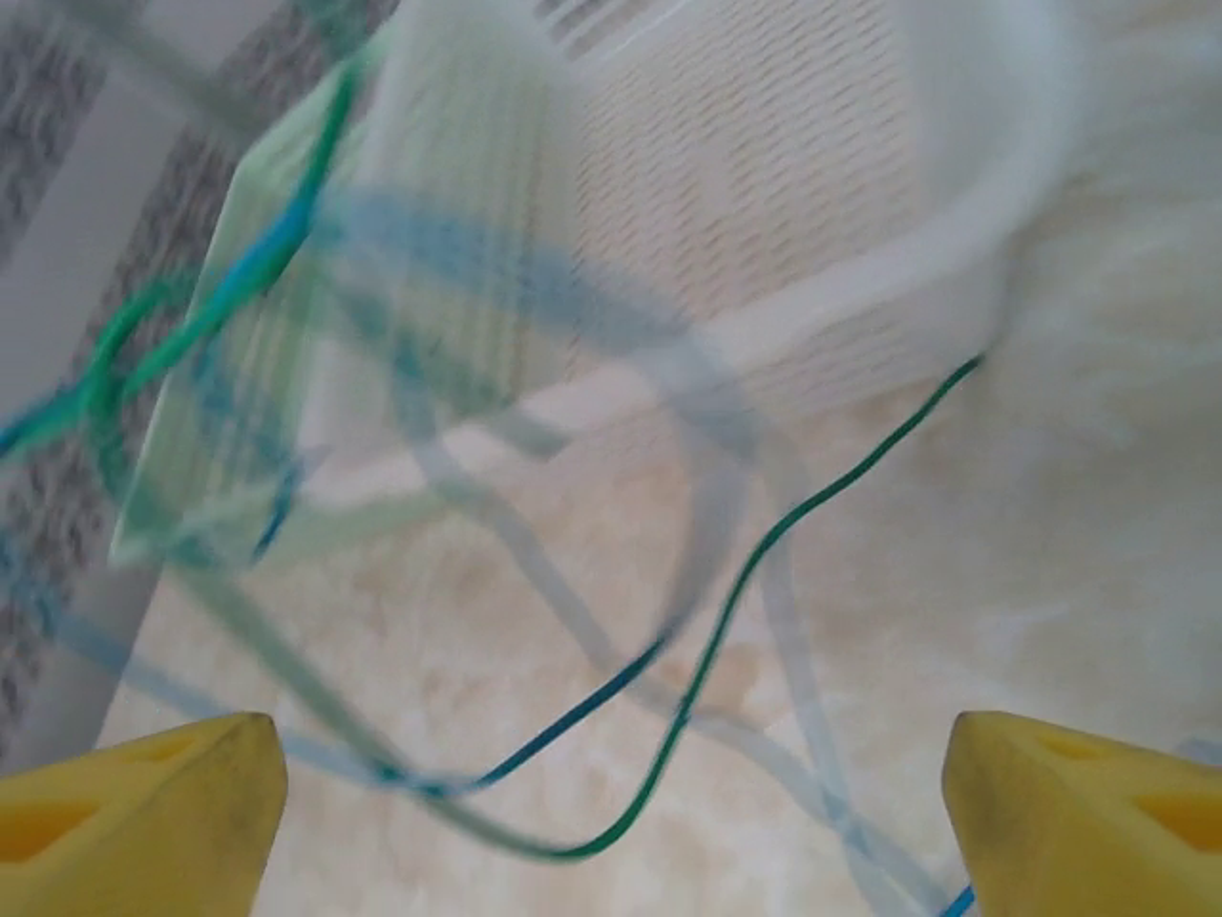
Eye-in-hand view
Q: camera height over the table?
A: about 23.0 cm
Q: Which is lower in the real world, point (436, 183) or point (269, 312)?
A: point (269, 312)
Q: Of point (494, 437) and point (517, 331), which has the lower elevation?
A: point (517, 331)
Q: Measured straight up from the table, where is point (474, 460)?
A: about 10.2 cm
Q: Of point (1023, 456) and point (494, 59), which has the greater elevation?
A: point (494, 59)
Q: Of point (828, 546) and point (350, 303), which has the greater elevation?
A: point (350, 303)
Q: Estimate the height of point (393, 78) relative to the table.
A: about 10.3 cm
